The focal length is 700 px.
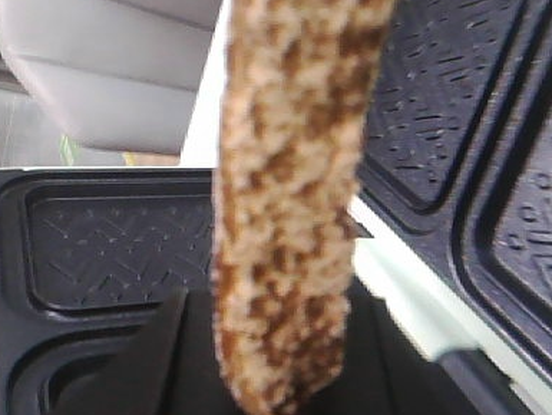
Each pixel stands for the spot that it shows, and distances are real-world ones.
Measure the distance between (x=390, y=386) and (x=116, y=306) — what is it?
0.19 meters

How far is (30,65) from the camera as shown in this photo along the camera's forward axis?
3.960 ft

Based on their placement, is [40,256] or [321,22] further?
[40,256]

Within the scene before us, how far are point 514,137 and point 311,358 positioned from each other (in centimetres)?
20.5

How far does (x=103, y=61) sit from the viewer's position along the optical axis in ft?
4.10

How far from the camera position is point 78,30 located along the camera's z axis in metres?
1.23

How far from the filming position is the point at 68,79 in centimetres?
122.3

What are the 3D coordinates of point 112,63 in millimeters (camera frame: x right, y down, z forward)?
(-293, -257, 1255)

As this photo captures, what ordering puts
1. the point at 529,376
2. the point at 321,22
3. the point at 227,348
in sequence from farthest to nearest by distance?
the point at 529,376, the point at 227,348, the point at 321,22

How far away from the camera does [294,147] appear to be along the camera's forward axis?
0.229 ft

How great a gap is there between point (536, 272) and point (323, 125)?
20.3 cm

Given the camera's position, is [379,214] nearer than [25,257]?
No

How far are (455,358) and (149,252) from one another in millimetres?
131

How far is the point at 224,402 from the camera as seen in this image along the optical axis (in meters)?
0.09

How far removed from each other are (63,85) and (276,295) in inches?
47.86

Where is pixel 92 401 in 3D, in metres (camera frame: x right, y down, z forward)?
(-0.021, 0.022, 0.081)

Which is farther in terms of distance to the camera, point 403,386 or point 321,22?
point 403,386

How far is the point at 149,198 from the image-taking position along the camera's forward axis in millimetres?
341

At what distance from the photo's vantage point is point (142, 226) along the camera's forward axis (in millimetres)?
317

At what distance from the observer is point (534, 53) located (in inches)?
10.27

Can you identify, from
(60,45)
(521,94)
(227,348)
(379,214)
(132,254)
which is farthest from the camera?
(60,45)

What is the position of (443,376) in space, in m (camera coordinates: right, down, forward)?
(0.059, 0.059, 0.250)

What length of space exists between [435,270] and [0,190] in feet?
0.63
